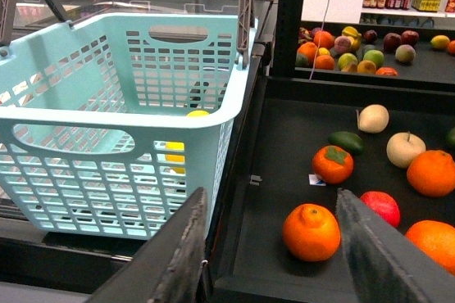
horizontal and vertical TCP correction for the mandarin located at (x=311, y=230) = Right: 9.7 cm, down: 31.0 cm
the mandarin located at (x=311, y=230) depth from viewpoint = 49.5 cm
